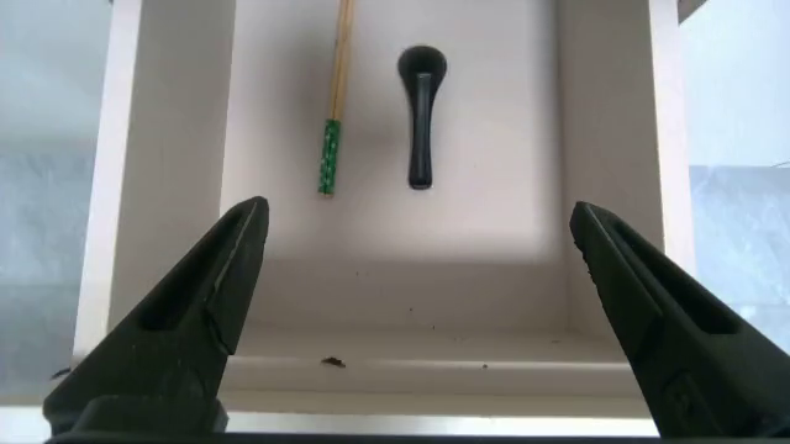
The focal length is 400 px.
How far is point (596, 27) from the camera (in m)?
0.33
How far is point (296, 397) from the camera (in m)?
0.23
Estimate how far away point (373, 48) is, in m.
0.41
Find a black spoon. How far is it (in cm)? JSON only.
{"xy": [421, 62], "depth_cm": 37.3}
